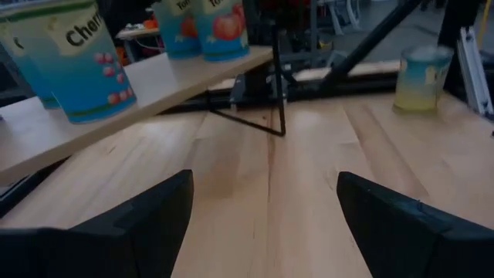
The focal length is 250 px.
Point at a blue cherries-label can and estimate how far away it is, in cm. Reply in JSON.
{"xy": [59, 28], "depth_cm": 19.5}
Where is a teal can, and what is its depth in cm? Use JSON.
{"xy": [218, 14], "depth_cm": 30.5}
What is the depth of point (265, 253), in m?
0.253
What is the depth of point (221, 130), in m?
0.478
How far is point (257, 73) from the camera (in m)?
0.514
